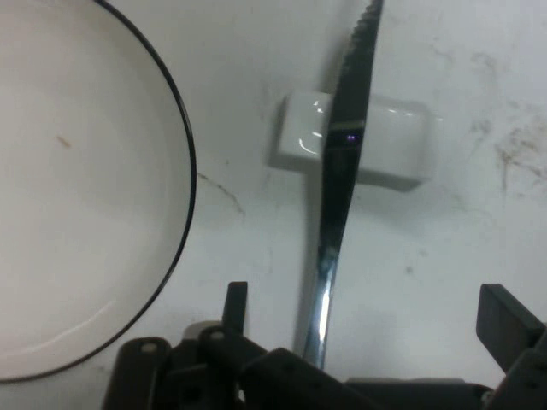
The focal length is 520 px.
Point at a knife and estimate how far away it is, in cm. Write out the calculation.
Position in the image: (337, 196)
Endpoints: (322, 179), (354, 184)
Size in pixels = sqrt((354 - 322)^2 + (184 - 179)^2) = 32 px
Real size ≈ 1.5 cm
Distance = focal length * real size / size in pixels = 520 * 1.5 / 32 = 24.4 cm
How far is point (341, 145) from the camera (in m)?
0.23
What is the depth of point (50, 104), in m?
0.24
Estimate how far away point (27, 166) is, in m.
0.24
